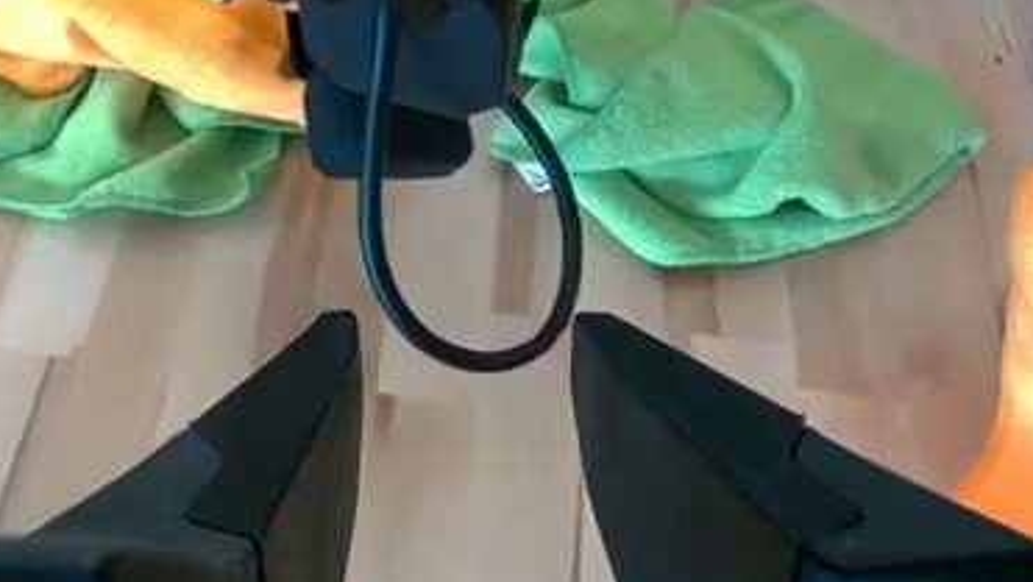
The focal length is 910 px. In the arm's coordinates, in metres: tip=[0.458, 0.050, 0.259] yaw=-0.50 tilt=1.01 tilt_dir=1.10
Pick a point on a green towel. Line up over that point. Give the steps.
Green towel: at (758, 137)
Where the gripper would land: below the picture
Error right in the picture ≈ 0.147 m
Error up in the picture ≈ 0.216 m
Picture right, in the arm's axes = (cos(yaw), sin(yaw)) = (cos(-0.50), sin(-0.50)) = (0.878, -0.479)
Picture up, in the arm's axes = (-sin(yaw), cos(yaw)) = (0.479, 0.878)
Move = error right · picture right + error up · picture up = 0.147 · (0.878, -0.479) + 0.216 · (0.479, 0.878) = (0.233, 0.119) m
Target = tip + move = (0.458, 0.050) + (0.233, 0.119) = (0.691, 0.169) m
Length of the move = √(0.233² + 0.119²) = 0.262 m
Lined up to begin with (within 0.02 m)? 0.262 ≥ 0.02, so no
